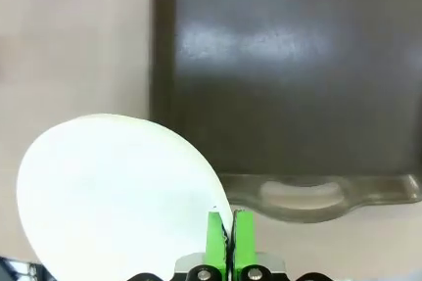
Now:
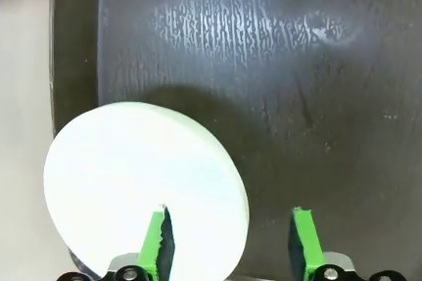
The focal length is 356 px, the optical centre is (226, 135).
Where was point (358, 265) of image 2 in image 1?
[365, 158]
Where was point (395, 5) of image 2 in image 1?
out of view
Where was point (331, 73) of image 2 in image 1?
[333, 21]
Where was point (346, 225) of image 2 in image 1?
[353, 125]
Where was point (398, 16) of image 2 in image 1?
out of view
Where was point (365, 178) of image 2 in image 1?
[361, 89]
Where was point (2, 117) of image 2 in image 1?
[82, 75]
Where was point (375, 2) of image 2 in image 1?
out of view
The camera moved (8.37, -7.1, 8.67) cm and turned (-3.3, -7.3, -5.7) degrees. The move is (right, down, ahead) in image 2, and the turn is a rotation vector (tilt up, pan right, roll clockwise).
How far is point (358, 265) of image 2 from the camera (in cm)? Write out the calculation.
In image 1: (365, 158)
Lens distortion: too large to triangulate
Estimated depth ≈ 22.4 cm
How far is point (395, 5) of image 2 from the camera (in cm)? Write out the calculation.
In image 1: out of view, so can't triangulate
Estimated depth ≈ 16.6 cm
